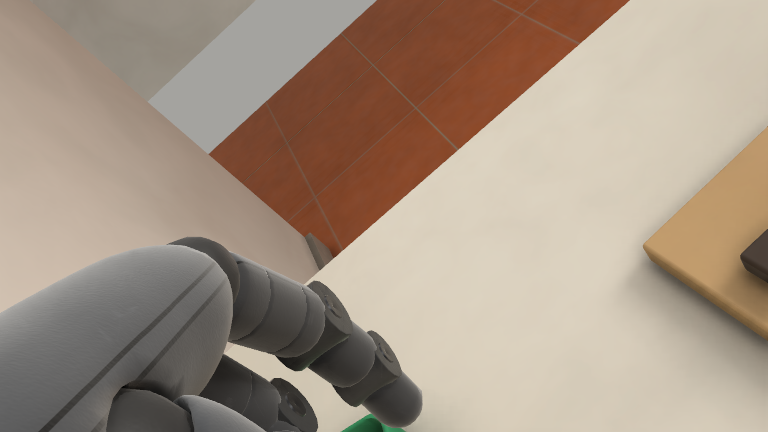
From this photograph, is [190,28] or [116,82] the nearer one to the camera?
[116,82]

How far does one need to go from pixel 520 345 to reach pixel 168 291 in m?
0.24

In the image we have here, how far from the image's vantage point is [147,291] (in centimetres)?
10.2

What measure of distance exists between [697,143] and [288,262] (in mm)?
1194

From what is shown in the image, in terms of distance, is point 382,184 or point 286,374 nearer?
point 286,374

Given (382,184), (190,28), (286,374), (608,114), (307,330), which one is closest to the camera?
(307,330)

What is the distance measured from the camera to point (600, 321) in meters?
0.30

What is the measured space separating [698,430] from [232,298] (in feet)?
0.67

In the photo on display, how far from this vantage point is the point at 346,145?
2.08 meters

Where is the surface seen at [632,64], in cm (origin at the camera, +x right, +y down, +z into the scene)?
(14.4, -8.8, 39.0)

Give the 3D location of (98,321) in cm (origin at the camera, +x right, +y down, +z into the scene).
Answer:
(-3.8, 1.4, 8.9)

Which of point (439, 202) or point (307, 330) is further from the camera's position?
point (439, 202)

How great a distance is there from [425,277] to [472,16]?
6.029 ft

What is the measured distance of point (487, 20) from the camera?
2019mm

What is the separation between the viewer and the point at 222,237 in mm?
1217

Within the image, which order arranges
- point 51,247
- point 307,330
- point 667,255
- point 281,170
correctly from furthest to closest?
point 281,170 → point 51,247 → point 667,255 → point 307,330

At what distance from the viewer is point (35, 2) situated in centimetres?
318.9

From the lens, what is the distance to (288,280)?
16.0 centimetres

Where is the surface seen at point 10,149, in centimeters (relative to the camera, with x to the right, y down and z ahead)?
(-44.9, -8.0, 80.7)

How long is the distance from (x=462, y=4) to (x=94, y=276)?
86.60 inches

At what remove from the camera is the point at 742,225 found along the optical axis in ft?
0.90

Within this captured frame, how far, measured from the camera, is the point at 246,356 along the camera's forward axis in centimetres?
44.4

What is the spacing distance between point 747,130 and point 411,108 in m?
1.69
